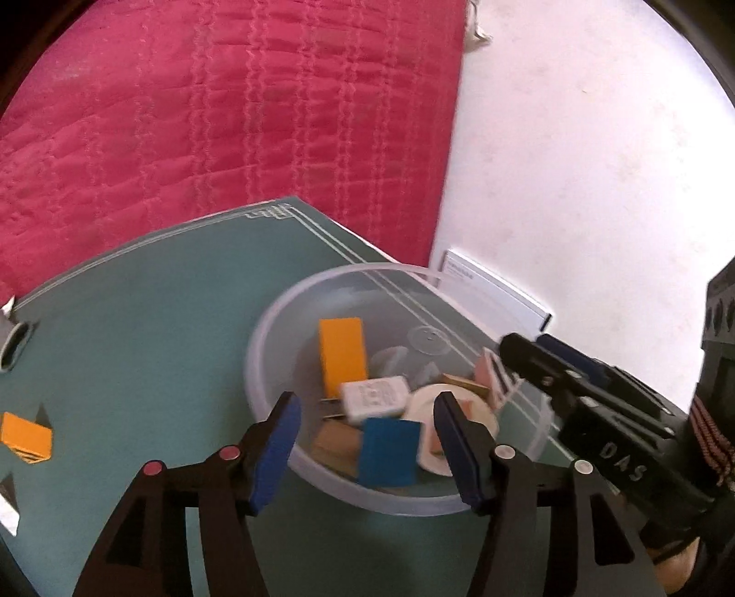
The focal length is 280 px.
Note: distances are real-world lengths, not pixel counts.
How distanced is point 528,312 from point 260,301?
0.734 m

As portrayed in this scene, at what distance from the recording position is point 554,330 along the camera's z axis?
69.6cm

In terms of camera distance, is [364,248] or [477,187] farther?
[477,187]

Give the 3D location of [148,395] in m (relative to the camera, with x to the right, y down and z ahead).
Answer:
(-0.175, 0.057, 0.170)

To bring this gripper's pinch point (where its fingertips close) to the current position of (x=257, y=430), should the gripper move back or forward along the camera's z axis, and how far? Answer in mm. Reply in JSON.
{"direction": "back", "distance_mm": 45}

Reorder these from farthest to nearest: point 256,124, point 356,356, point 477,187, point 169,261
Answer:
point 477,187
point 256,124
point 169,261
point 356,356

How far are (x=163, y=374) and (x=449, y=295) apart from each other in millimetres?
281

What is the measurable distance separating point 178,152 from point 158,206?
0.101m

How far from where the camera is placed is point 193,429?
0.524ft

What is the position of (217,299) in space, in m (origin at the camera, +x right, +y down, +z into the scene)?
(-0.157, -0.024, 0.263)

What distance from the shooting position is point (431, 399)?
6.98 inches

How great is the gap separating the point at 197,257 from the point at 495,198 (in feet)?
2.476

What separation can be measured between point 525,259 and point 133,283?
2.851 ft

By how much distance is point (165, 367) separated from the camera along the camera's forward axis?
0.193 meters

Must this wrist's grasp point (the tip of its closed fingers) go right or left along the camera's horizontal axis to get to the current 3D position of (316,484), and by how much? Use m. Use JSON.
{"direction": "left", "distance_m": 0.025}

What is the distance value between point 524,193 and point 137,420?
34.15 inches

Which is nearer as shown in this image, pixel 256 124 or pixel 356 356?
pixel 356 356

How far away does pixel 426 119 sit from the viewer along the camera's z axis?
1.939 feet

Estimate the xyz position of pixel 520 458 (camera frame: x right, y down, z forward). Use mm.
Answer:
(45, 40, 69)

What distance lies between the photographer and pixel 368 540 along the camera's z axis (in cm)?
12.6

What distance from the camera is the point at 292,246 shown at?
35.8 centimetres

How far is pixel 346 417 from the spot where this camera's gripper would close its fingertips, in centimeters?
4.8

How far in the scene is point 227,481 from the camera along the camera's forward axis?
0.197 feet

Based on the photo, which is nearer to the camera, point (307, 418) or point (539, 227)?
point (307, 418)

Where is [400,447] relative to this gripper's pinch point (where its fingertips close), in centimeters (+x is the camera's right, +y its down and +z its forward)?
(1.6, 2.7, 0.1)

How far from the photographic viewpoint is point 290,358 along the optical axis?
0.206m

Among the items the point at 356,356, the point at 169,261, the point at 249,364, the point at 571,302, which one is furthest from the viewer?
the point at 571,302
